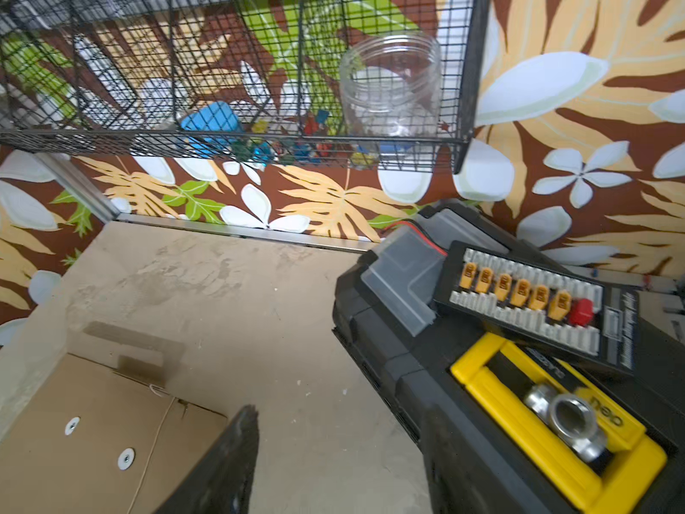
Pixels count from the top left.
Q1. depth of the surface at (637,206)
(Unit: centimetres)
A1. 38 centimetres.

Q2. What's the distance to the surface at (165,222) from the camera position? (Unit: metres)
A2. 0.70 metres.

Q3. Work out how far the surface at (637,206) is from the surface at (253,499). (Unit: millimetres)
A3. 606 millimetres.

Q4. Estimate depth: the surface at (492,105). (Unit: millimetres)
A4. 331 millimetres.

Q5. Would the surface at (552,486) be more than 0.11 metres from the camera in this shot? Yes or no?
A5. Yes.

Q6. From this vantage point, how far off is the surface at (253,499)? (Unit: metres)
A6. 0.36 metres.

